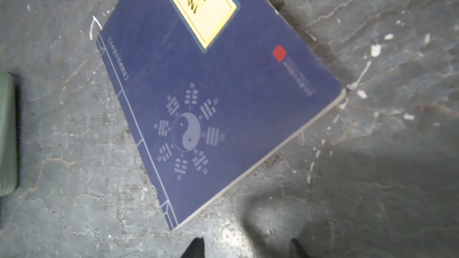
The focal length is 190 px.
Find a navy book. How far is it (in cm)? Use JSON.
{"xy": [222, 84], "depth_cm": 11.7}
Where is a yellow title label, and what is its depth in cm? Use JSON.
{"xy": [205, 5], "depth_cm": 12.3}
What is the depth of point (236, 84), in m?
0.113
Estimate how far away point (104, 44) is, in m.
0.176
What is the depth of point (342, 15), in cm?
9.7
